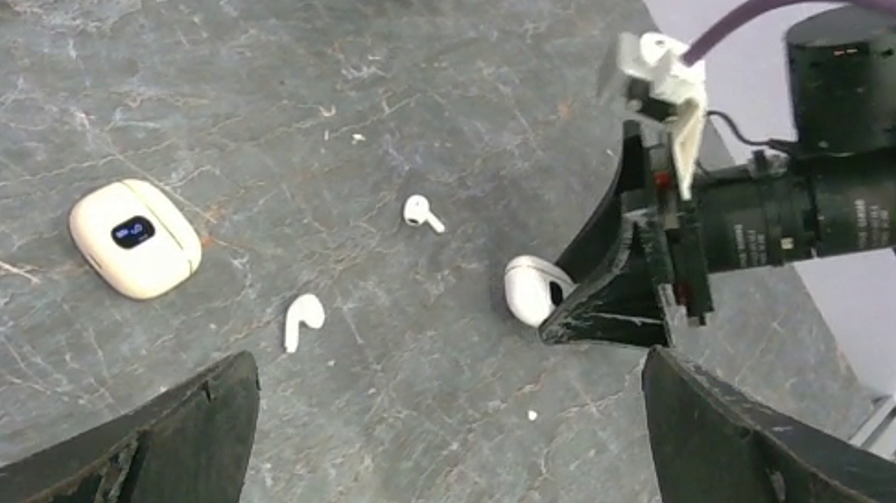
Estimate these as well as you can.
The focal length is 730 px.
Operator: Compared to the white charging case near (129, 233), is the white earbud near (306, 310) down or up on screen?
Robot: down
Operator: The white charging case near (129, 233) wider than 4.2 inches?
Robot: No
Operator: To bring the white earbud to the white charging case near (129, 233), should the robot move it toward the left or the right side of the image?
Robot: left
